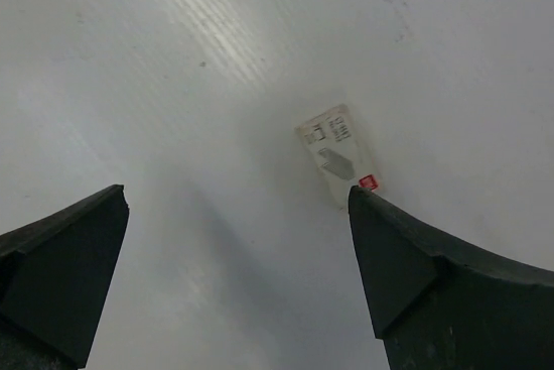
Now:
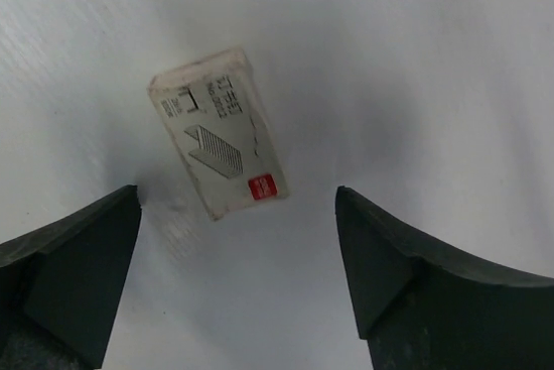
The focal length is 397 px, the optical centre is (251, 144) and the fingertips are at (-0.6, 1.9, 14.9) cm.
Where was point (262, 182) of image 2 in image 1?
[367, 180]
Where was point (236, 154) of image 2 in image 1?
[350, 164]
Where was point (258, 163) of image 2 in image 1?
[364, 168]
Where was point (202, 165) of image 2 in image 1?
[331, 173]
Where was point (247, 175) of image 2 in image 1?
[358, 176]
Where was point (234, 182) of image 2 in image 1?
[350, 182]
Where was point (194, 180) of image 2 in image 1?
[326, 184]
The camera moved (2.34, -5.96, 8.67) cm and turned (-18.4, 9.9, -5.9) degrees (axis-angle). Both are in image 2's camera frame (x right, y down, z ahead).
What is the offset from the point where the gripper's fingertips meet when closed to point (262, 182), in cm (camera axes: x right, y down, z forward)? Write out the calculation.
Match in image 1: (367, 180)
Lens distortion: small
With the camera's turn undone = (367, 180) rotated by (18.4, -9.9, 5.9) degrees = (299, 60)
Shift in y = 60 − 182 = -122 px
Pixels from centre = 60 − 144 = -84 px
Depth = (focal length × move down − pixels from centre × move ahead) ÷ shift = (397 × (-5.96) − (-84) × 8.67) ÷ (-122) = (-2366.12 − (-728.28)) ÷ (-122) = -1637.84 ÷ (-122) = 13.4 cm
Right of the camera = (x − centre x) × depth ÷ focal length = (262 − 251) × 13.4 ÷ 397 = 0.4 cm
Down from the camera = (y − centre y) × depth ÷ focal length = (182 − 144) × 13.4 ÷ 397 = 1.3 cm
From the fingertips = (right, down, depth) − fingertips = (0.4, 1.3, 13.4) − (-0.6, 1.9, 14.9) = (1.0, -0.6, -1.5) cm
Between the fingers? maybe
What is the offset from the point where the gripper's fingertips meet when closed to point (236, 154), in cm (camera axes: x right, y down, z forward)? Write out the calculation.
Match in image 1: (350, 164)
Lens distortion: small
With the camera's turn undone = (350, 164) rotated by (18.4, -9.9, 5.9) degrees = (285, 42)
Shift in y = 42 − 154 = -112 px
Pixels from centre = 42 − 144 = -102 px
Depth = (focal length × move down − pixels from centre × move ahead) ÷ shift = (397 × (-5.96) − (-102) × 8.67) ÷ (-112) = (-2366.12 − (-884.34)) ÷ (-112) = -1481.78 ÷ (-112) = 13.2 cm
Right of the camera = (x − centre x) × depth ÷ focal length = (236 − 251) × 13.2 ÷ 397 = -0.5 cm
Down from the camera = (y − centre y) × depth ÷ focal length = (154 − 144) × 13.2 ÷ 397 = 0.3 cm
From the fingertips = (right, down, depth) − fingertips = (-0.5, 0.3, 13.2) − (-0.6, 1.9, 14.9) = (0.1, -1.6, -1.7) cm
Between the fingers? no
